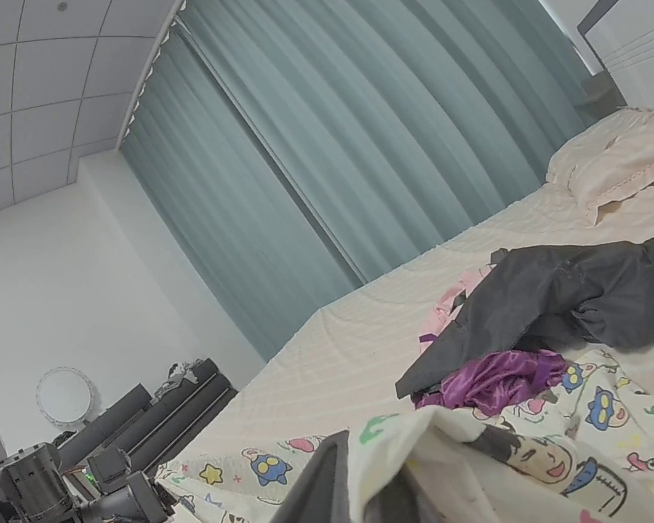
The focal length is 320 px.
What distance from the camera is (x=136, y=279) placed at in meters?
2.904

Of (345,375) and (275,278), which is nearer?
(345,375)

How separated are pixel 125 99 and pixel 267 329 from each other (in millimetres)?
2529

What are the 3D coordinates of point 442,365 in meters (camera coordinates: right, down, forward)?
(0.188, 0.170, 0.486)

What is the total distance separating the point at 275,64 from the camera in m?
1.811

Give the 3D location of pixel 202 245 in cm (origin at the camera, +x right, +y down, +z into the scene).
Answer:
(-115.3, -14.7, 286.6)

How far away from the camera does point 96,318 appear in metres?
2.566

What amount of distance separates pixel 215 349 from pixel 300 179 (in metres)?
1.794

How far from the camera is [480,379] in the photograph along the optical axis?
1.284 ft

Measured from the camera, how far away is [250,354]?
3.040 meters

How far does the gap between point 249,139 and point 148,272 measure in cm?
158.5

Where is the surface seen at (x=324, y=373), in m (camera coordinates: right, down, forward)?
(-0.010, 0.355, 0.982)

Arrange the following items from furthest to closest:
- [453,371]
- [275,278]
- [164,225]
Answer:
[164,225] > [275,278] > [453,371]

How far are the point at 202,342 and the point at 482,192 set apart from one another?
259.1 centimetres

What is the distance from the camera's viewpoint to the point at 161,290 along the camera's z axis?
9.062 ft

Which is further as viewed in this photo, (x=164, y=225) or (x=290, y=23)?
(x=164, y=225)

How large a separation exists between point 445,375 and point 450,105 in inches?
56.98

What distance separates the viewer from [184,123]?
2.390m

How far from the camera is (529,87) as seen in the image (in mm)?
1276

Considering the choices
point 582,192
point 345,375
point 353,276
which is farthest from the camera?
point 353,276

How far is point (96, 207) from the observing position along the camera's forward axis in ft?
9.338

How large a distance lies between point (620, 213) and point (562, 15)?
3.510ft
